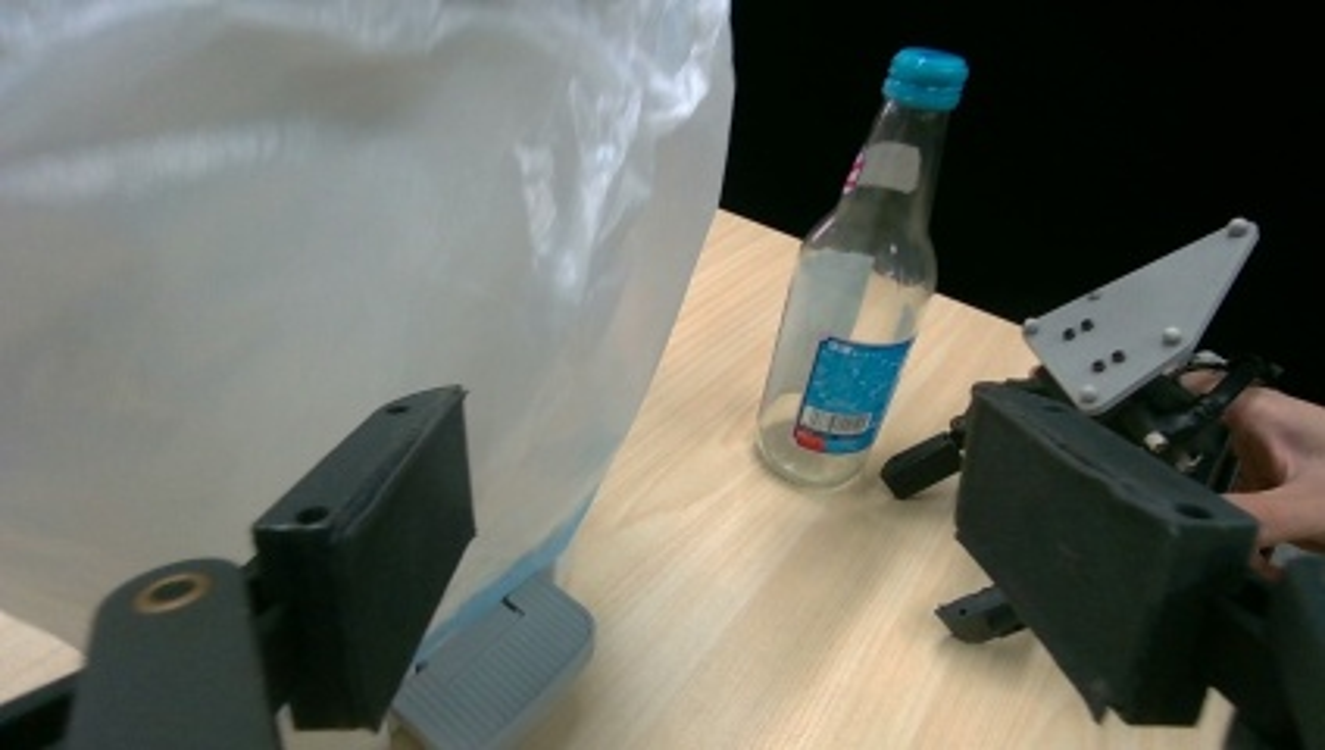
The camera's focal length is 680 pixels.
Q1. What's the physical length of the bottle? Reply in plain English.
A1. 205 millimetres or so.

Q2. Could you estimate how far the ribbed grey pedal near (489,679) is from the camera? Reply in plain English.
A2. Estimated at 229 millimetres.

Q3. Estimate the camera's range to the bottle. Reply in plain English.
A3. Roughly 290 millimetres from the viewpoint.

Q4. Does the bottle surpass 96 millimetres in width?
A4. No

